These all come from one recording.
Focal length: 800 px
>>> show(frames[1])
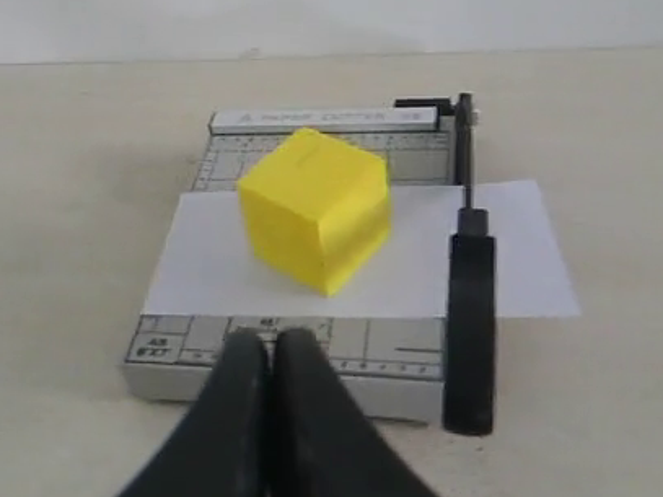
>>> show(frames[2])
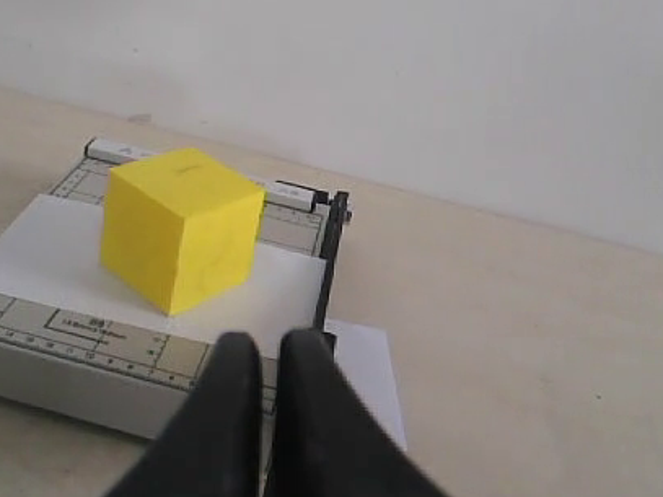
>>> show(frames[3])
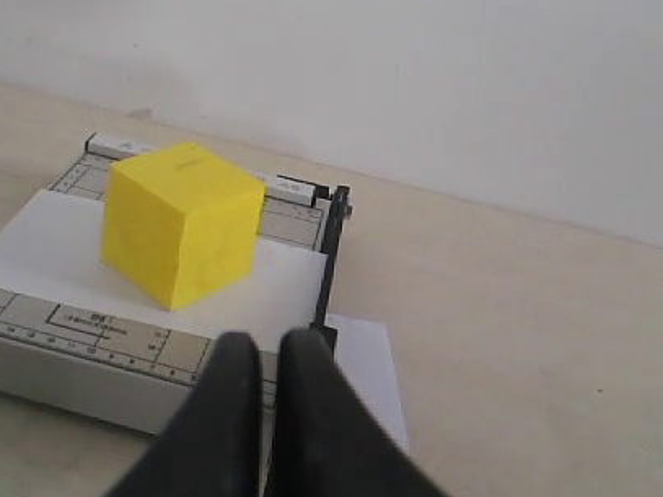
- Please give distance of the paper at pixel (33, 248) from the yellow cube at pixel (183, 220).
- 10.8 centimeters
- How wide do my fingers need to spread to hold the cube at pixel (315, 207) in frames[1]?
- 9.3 centimeters
